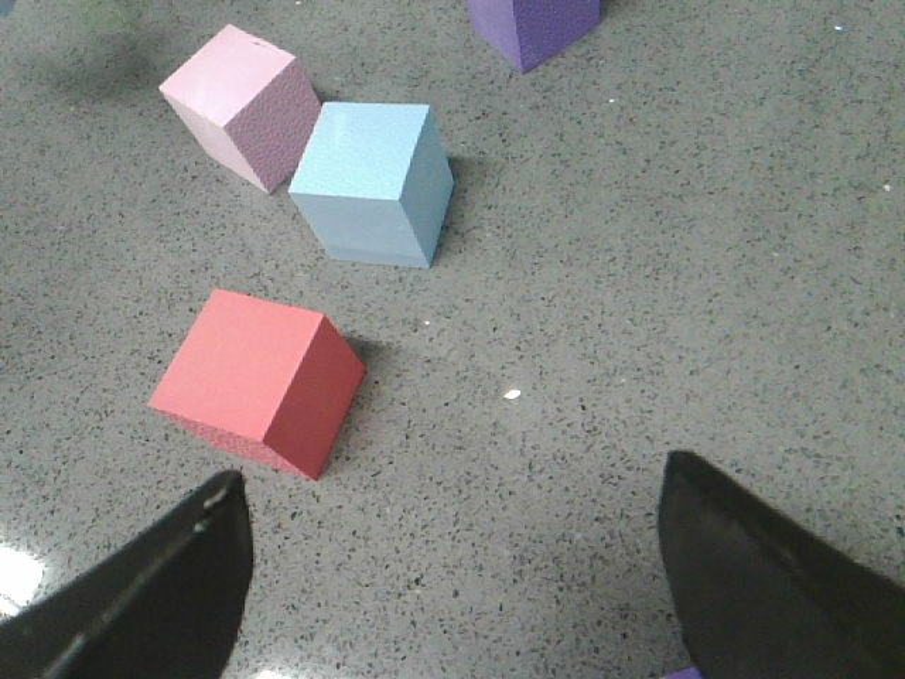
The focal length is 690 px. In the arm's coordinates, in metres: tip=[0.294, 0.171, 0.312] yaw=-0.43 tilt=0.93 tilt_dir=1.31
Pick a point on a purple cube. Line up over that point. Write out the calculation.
Purple cube: at (529, 28)
Spot straight below the gripper: (576, 654)
Gap right in the picture ≈ 0.011 m, ignoring height (the point only appears left of the landing spot because of the viewpoint)
Gap up in the picture ≈ 0.329 m
Picture right, in the arm's axes = (cos(yaw), sin(yaw)) = (cos(-0.43), sin(-0.43)) = (0.909, -0.417)
Picture up, in the arm's axes = (-sin(yaw), cos(yaw)) = (0.417, 0.909)
Move = gap right × picture right + gap up × picture up = 0.011 × (0.909, -0.417) + 0.329 × (0.417, 0.909) = (0.147, 0.294) m
Target = tip + move = (0.294, 0.171) + (0.147, 0.294) = (0.441, 0.465) m
Distance to move = √(0.147² + 0.294²) = 0.329 m
Lined up before the move (within 0.02 m)? 0.329 ≥ 0.02, so no
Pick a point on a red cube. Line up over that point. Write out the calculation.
Red cube: at (262, 378)
Spot straight below the gripper: (576, 654)
Gap right in the picture ≈ -0.116 m
Gap up in the picture ≈ 0.104 m
Picture right, in the arm's axes = (cos(yaw), sin(yaw)) = (cos(-0.43), sin(-0.43)) = (0.909, -0.417)
Picture up, in the arm's axes = (-sin(yaw), cos(yaw)) = (0.417, 0.909)
Move = gap right × picture right + gap up × picture up = -0.116 × (0.909, -0.417) + 0.104 × (0.417, 0.909) = (-0.062, 0.143) m
Target = tip + move = (0.294, 0.171) + (-0.062, 0.143) = (0.232, 0.314) m
Distance to move = √((-0.062)² + 0.143²) = 0.156 m
Lined up before the move (within 0.02 m)? 0.156 ≥ 0.02, so no
